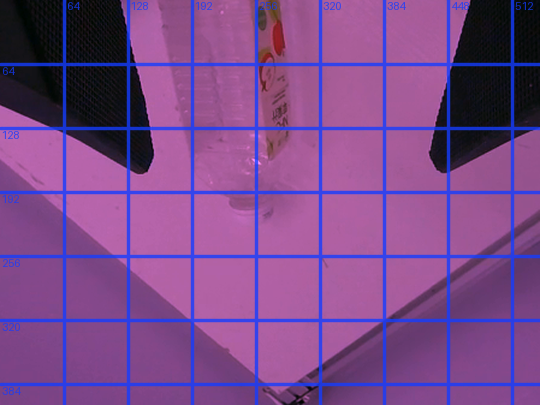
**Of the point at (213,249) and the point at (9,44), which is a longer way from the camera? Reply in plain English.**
The point at (213,249) is further.

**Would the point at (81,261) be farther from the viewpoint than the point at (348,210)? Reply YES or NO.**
YES

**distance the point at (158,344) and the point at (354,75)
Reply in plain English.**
About 41.8 cm apart.

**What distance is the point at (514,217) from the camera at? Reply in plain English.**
I'd say 39.4 cm.

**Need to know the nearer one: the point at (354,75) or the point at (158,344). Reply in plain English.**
The point at (354,75) is nearer.

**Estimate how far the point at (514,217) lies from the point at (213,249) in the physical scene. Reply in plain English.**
31.1 cm or so.

